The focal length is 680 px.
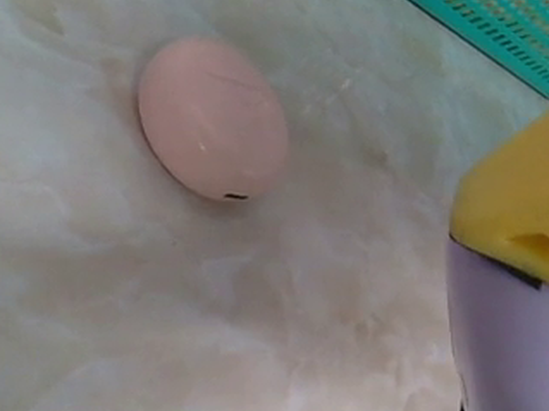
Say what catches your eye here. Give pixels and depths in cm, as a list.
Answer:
- pale pink case (212, 116): 19.3 cm

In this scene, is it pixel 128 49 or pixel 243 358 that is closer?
pixel 243 358

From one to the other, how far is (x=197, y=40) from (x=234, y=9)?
6.2 centimetres

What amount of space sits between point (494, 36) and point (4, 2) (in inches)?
13.22

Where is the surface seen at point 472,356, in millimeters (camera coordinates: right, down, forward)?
(29, 22, 96)

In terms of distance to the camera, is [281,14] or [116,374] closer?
[116,374]

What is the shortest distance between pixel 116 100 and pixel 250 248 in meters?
0.06

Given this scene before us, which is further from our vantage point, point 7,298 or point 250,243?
point 250,243

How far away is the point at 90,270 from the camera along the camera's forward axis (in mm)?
165

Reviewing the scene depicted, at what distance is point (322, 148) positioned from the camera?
0.873ft

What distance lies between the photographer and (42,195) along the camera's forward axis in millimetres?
165

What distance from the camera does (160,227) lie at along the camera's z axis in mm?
188

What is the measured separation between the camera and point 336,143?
275mm

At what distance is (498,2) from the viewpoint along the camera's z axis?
0.40 metres

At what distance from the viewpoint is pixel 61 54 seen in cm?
18.9

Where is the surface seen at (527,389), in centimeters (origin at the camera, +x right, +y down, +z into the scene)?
(3.5, 2.5, 9.0)

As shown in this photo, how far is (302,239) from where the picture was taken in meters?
0.23

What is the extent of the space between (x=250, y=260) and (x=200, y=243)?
0.063 ft
